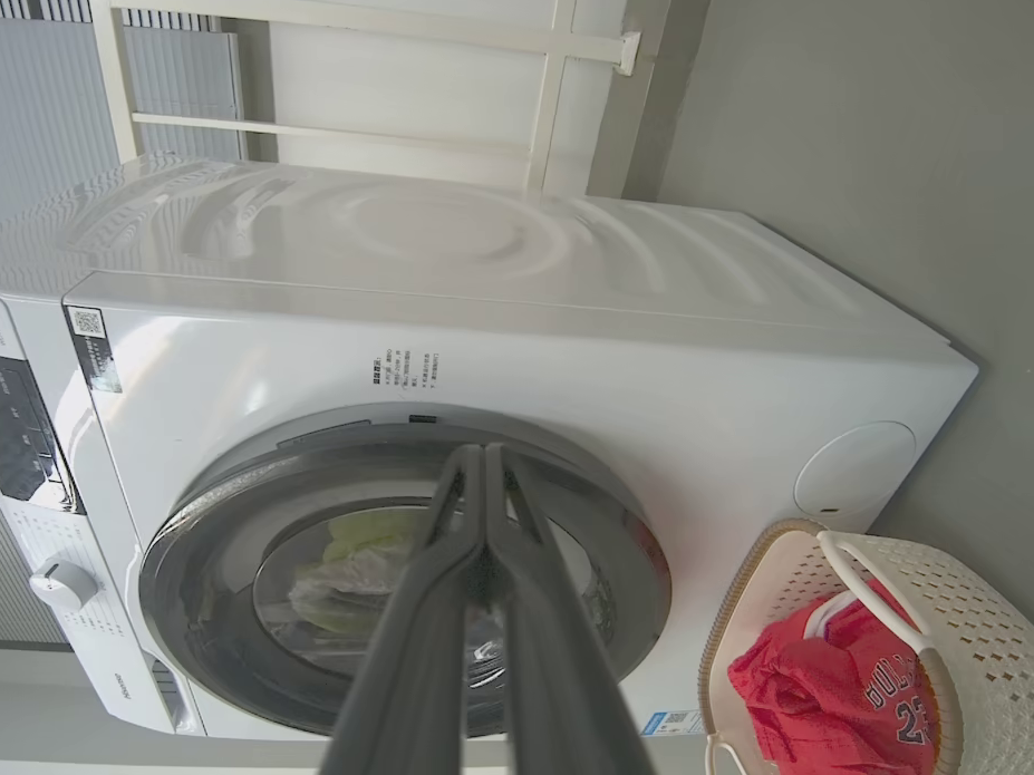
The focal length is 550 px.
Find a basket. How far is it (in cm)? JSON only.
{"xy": [999, 676], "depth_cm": 30.8}
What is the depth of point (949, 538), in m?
0.414
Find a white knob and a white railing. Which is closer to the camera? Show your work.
White knob: at (63, 587), depth ≈ 47.6 cm
White railing: at (553, 42), depth ≈ 88.5 cm
Comparison: 47.6 < 88.5
Closer: white knob
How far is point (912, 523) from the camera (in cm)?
44.7
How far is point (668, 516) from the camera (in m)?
0.452
